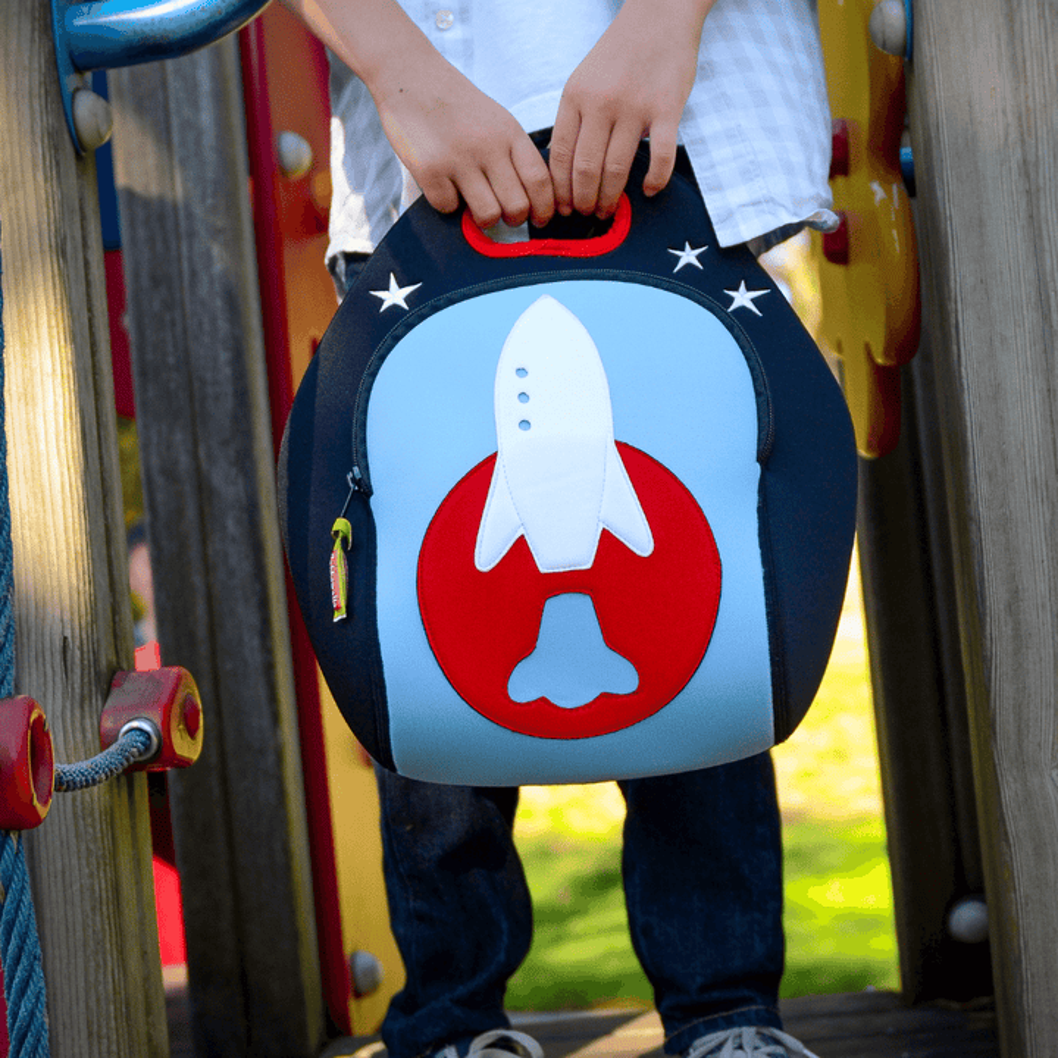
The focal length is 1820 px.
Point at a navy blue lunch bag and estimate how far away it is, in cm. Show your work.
Pixel: (566, 498)
Endpoints: (562, 781), (641, 159)
Size in pixels = √((641 - 562)² + (781 - 159)²) = 627 px
Physical size ≈ 33.6 cm
Distance = focal length · physical size / size in pixels = 1820 · 33.6 / 627 = 97.5 cm
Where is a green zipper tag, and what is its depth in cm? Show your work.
Pixel: (340, 567)
Endpoints: (338, 619), (341, 517)
Size in pixels = √((341 - 338)² + (619 - 517)²) = 102 px
Physical size ≈ 5.5 cm
Distance = focal length · physical size / size in pixels = 1820 · 5.5 / 102 = 98.1 cm
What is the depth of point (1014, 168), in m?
1.046
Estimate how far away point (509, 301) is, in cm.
98.9
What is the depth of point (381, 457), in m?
0.991
